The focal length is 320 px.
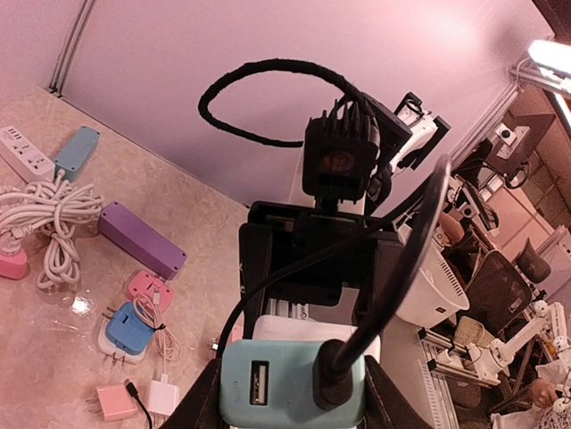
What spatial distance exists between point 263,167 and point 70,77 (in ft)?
2.01

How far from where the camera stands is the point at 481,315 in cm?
161.5

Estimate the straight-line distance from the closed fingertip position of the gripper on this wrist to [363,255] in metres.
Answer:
0.12

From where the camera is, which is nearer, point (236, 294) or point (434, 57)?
point (236, 294)

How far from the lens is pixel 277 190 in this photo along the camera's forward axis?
84.7 cm

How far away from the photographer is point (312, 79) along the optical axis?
2.252ft

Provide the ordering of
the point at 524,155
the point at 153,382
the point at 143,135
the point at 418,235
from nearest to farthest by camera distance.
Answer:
the point at 418,235
the point at 153,382
the point at 524,155
the point at 143,135

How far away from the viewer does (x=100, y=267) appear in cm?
41.8

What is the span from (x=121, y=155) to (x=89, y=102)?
0.848ft

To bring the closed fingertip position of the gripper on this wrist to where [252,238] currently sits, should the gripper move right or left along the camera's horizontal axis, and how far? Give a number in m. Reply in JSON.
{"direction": "left", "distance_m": 0.024}

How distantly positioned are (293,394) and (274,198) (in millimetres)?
790

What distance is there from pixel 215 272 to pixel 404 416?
0.54m

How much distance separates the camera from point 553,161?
3.33 metres

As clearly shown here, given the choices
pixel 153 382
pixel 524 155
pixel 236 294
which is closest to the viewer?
pixel 153 382

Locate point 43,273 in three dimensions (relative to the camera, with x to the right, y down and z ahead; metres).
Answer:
(-0.332, 0.079, 0.337)

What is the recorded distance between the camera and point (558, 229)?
308.1 cm

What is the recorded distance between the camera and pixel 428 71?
2.164 ft

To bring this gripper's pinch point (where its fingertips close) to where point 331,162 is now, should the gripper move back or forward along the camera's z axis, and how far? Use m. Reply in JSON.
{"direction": "forward", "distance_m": 0.100}

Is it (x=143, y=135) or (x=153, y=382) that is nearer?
(x=153, y=382)

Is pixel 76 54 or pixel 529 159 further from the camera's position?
pixel 76 54

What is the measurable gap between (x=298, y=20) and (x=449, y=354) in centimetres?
104.9

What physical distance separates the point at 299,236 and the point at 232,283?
38.9 cm

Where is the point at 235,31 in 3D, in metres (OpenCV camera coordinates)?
(-0.115, -0.416, 0.629)

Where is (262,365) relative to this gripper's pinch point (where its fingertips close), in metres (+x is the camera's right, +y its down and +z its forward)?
(-0.008, -0.010, -0.015)

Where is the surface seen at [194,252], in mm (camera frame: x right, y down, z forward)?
(-173, 69, 570)

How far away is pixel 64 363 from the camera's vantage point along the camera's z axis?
28.6 centimetres

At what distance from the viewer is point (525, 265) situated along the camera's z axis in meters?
1.49
